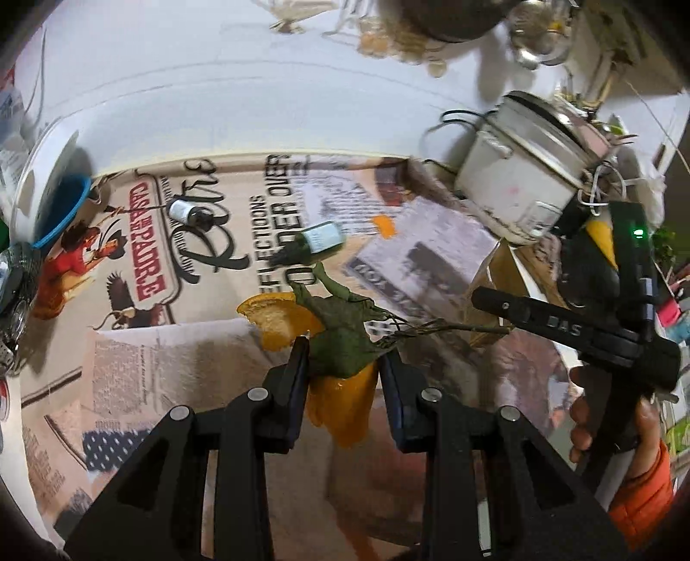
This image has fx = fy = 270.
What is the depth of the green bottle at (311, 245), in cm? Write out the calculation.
Physical span ≈ 9.4 cm
Opposite edges: (271, 266), (341, 230)
Span in the image = √((341 − 271)² + (266 − 230)²) = 79 px
Distance from the camera = focal length × physical span / span in the image = 270 × 9.4 / 79 = 32.1 cm
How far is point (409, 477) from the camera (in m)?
0.188
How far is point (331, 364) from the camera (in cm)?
10.0
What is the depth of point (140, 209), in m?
0.304
